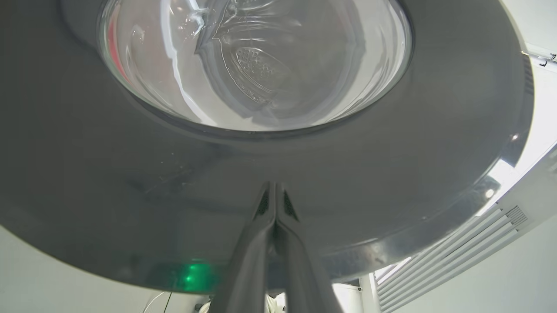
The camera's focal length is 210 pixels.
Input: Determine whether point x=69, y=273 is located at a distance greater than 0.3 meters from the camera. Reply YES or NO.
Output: YES
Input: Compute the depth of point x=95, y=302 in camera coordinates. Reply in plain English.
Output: Roughly 0.598 meters from the viewpoint.
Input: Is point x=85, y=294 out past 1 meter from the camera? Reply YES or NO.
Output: NO
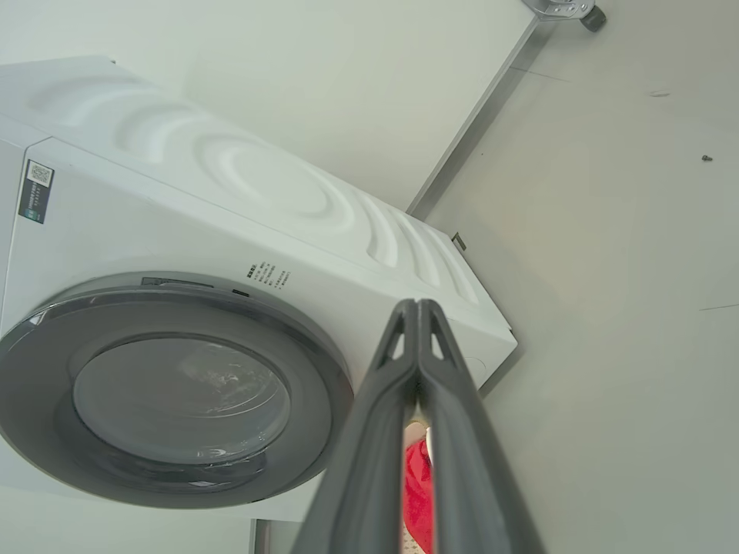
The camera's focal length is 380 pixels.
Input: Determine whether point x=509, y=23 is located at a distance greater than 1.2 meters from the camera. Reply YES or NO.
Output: NO
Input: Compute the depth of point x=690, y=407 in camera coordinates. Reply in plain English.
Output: Roughly 0.372 meters from the viewpoint.
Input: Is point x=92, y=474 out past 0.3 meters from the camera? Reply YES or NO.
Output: YES
